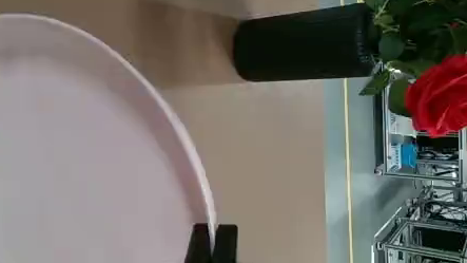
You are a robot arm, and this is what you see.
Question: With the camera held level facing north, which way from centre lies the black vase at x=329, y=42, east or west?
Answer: East.

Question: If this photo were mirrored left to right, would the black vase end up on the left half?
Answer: Yes.

